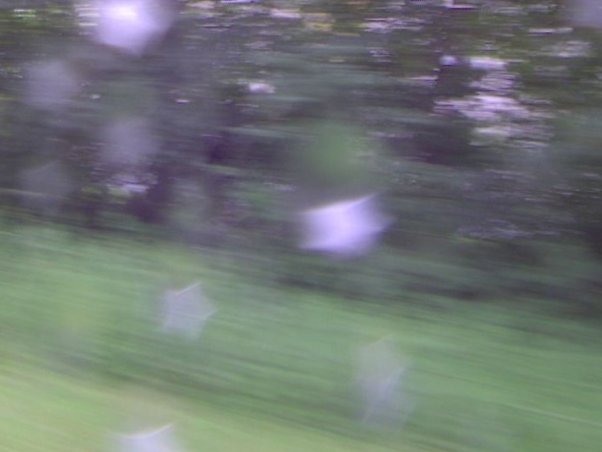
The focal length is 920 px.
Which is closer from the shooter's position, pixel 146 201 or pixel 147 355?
pixel 147 355

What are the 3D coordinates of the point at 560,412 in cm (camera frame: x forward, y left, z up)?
(614, -165, -115)

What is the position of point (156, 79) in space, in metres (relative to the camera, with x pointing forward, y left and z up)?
(12.25, 1.98, 1.92)

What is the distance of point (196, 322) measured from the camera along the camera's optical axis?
6.53m

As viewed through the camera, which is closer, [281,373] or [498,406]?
[498,406]

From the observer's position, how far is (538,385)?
6.74 m

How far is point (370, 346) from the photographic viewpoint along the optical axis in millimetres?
6796

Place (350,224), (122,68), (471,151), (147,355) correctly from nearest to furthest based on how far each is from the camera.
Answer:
1. (147,355)
2. (350,224)
3. (122,68)
4. (471,151)

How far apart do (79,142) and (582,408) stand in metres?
9.76

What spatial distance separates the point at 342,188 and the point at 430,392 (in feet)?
12.0

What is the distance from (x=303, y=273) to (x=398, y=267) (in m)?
0.96

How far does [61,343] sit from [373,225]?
447 cm

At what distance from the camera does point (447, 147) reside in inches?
600

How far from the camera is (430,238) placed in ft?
34.5

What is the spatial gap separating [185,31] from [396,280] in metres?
5.19

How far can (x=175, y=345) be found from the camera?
6.67 meters

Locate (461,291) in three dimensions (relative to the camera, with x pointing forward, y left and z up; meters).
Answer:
(9.98, -1.67, -0.67)

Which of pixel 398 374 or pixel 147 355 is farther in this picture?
pixel 147 355

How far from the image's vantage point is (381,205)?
9.73 meters

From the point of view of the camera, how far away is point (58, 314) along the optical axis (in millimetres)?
6881

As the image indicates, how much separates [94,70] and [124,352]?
6391mm

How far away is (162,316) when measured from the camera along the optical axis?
21.5 ft

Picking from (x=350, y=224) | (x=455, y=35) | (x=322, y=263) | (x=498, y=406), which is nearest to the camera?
(x=498, y=406)
